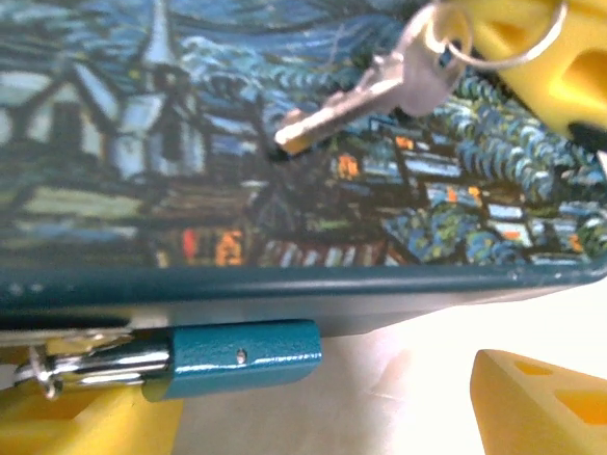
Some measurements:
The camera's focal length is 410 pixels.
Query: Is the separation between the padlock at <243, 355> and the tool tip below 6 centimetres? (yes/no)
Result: Yes
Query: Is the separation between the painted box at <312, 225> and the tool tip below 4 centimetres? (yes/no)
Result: No
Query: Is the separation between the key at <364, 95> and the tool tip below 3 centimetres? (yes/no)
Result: No
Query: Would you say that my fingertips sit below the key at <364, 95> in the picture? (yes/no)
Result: Yes
